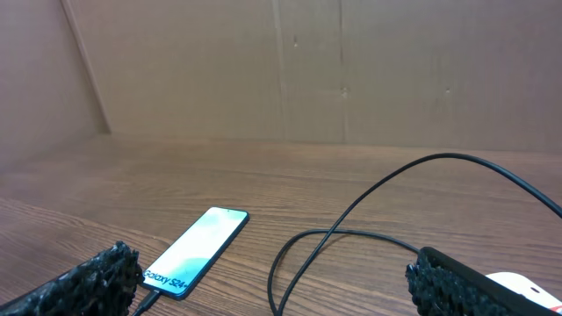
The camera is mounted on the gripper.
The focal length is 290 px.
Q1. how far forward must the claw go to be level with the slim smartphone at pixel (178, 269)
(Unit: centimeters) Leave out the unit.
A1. 18.7

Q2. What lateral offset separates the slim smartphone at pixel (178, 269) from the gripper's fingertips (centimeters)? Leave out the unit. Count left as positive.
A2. 12.4

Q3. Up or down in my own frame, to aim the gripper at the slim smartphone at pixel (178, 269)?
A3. down

